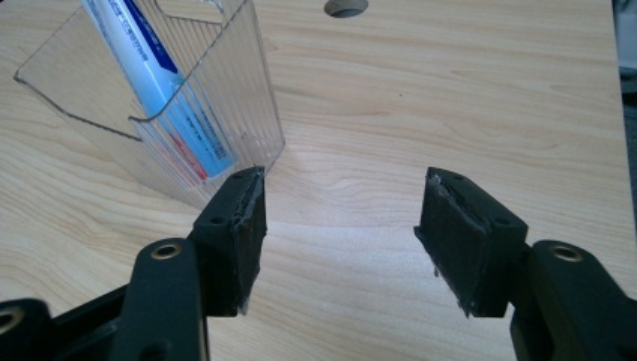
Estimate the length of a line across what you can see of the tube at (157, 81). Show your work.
Real size ≈ 2.8 cm
Edges: (136, 95), (177, 70)
Apparent size = √((177 - 136)² + (95 - 70)²) = 48 px
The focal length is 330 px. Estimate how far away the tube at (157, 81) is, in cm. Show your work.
Depth = focal length × real size / apparent size = 330 × 2.8 / 48 = 19.2 cm
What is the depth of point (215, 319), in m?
0.192
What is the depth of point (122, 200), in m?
0.252
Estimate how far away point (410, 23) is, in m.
0.328
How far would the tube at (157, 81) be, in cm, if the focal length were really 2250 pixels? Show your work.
Depth = focal length × real size / apparent size = 2250 × 2.8 / 48 = 131.2 cm
